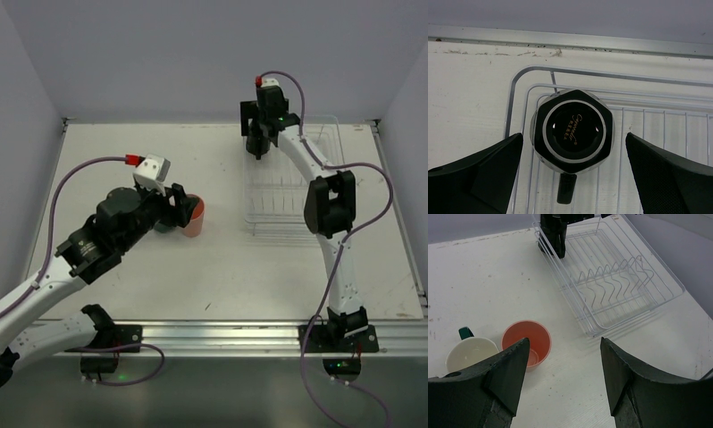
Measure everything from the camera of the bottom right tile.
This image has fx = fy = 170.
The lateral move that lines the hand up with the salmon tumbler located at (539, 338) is 6.1cm to the left.
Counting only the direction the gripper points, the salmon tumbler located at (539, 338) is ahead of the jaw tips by 13.5cm.
